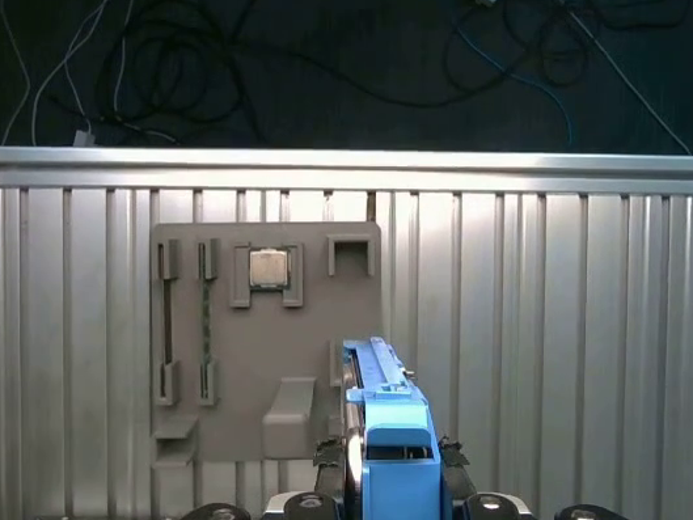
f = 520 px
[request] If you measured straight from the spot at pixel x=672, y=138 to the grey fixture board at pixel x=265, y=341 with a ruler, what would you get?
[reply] ~1262 millimetres
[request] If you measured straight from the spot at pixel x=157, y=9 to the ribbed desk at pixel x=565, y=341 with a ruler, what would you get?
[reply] ~1238 millimetres
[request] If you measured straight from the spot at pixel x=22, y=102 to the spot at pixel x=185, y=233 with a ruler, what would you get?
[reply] ~1102 millimetres
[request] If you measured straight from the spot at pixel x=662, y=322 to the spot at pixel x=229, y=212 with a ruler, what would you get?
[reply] ~414 millimetres
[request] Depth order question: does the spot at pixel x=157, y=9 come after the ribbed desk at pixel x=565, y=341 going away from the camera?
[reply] yes
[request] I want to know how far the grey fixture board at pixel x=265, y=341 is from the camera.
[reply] 466 millimetres, roughly.
